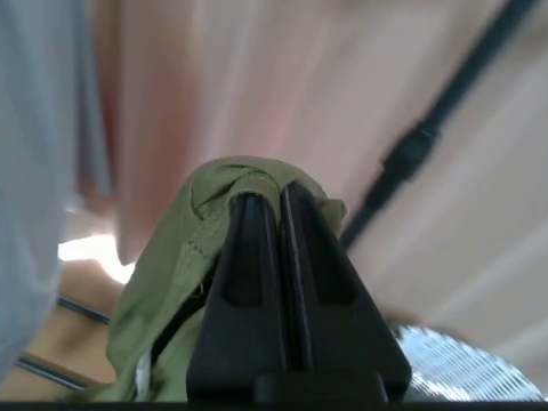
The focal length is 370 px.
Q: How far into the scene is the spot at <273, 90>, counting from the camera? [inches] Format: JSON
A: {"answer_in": 21.7}
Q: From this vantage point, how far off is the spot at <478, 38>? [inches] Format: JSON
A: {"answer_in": 16.2}
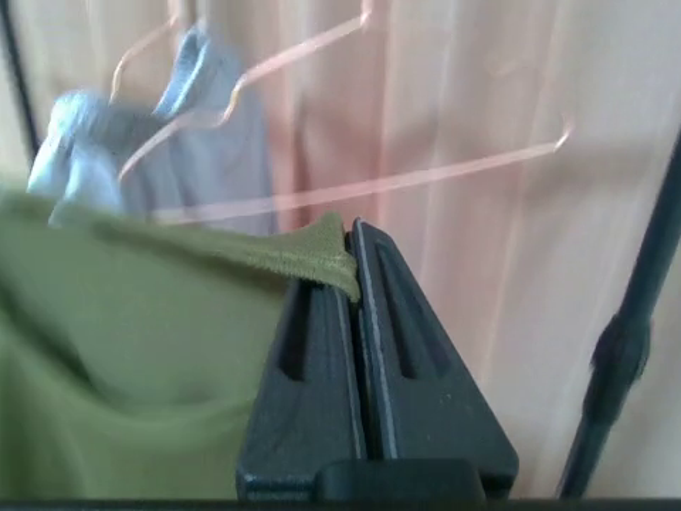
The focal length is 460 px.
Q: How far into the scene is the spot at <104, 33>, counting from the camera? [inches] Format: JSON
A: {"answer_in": 29.0}
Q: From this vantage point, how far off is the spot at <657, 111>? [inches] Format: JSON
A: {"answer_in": 18.2}
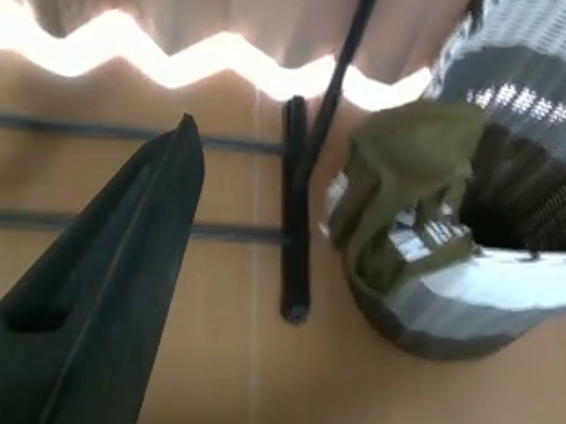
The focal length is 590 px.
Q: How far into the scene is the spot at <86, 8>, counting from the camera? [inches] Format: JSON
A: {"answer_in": 36.0}
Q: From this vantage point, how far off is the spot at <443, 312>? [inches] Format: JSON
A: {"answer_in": 24.6}
